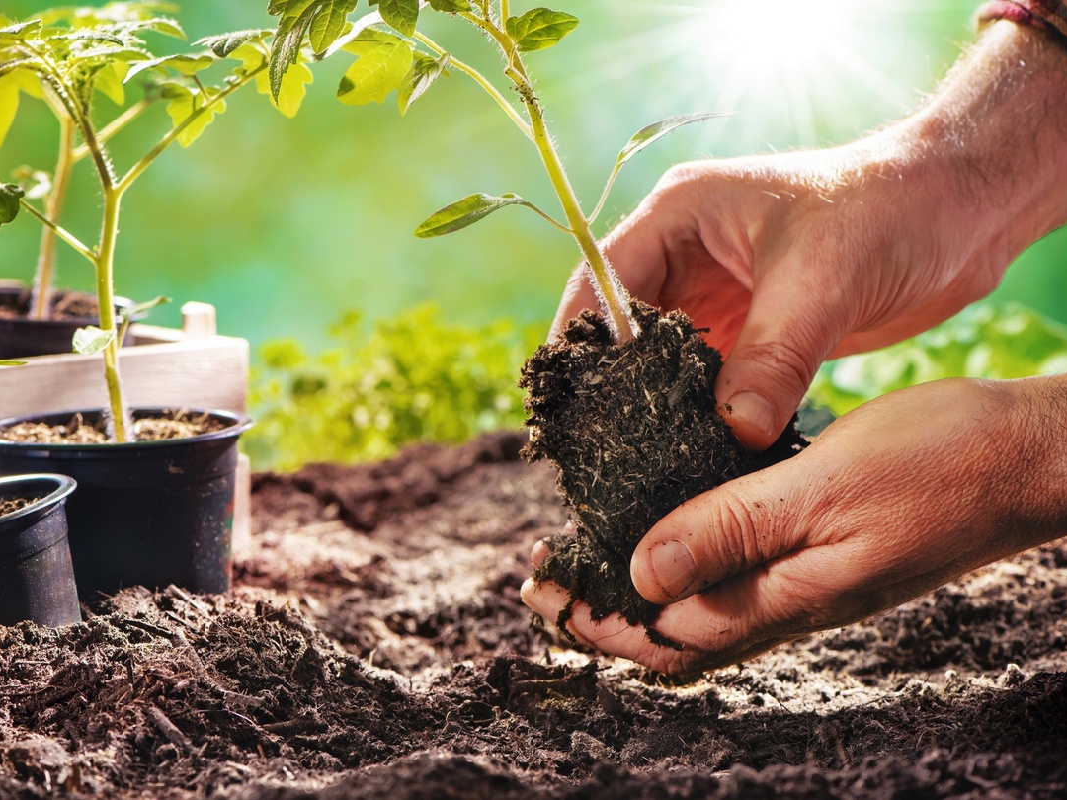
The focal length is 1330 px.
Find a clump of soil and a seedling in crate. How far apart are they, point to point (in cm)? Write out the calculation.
Clump of soil: pixel (628, 445), depth ≈ 50.2 cm
Seedling in crate: pixel (76, 94), depth ≈ 57.2 cm
Offset across the image ≈ 26.9 cm
Depth offset = 57.2 − 50.2 = 7.0 cm
Total distance = √(offset across the image² + depth offset²) = √(26.9² + 7.0²) = 27.8 cm
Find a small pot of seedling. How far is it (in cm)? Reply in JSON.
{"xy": [118, 429], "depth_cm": 59.3}
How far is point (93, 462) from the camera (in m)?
0.563
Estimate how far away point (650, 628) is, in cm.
52.1
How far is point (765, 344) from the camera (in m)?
0.510
